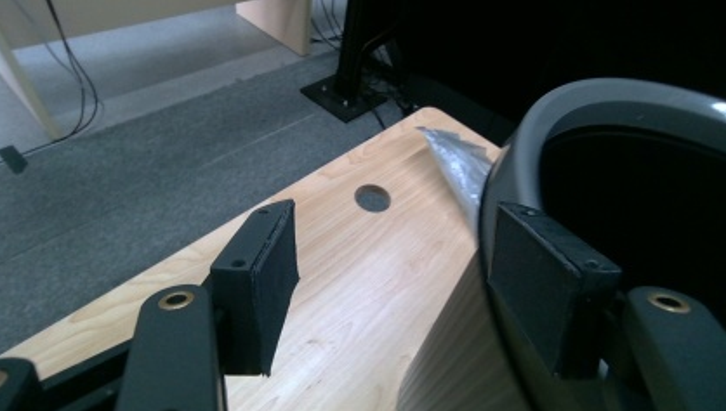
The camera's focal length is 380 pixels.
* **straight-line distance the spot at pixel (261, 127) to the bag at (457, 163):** 1209mm
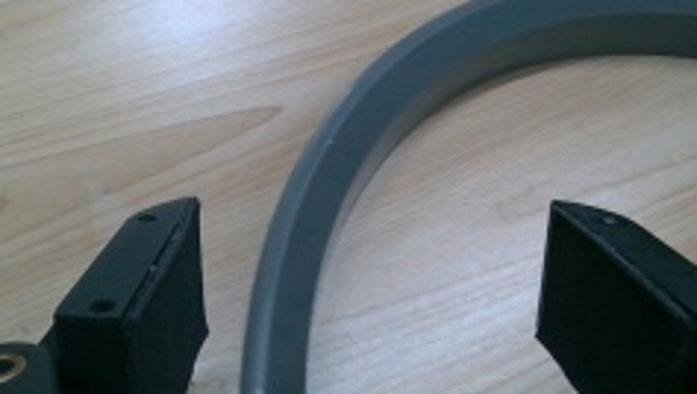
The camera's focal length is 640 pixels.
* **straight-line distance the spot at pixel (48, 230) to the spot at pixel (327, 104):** 79mm
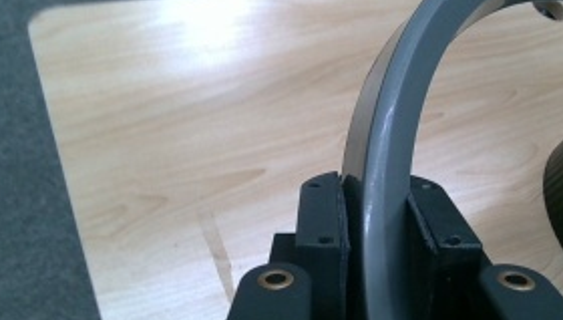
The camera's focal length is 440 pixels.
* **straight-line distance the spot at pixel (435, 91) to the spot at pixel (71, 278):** 809mm
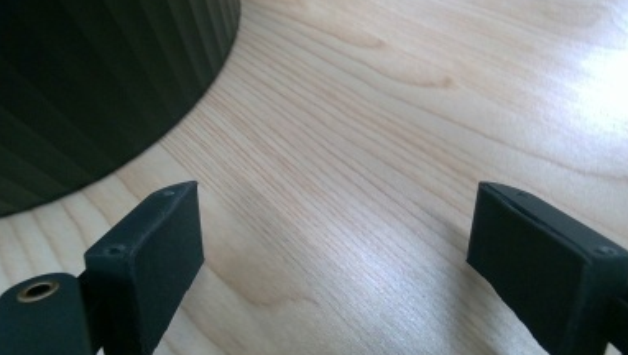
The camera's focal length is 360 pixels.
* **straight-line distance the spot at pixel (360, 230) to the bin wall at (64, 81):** 94mm
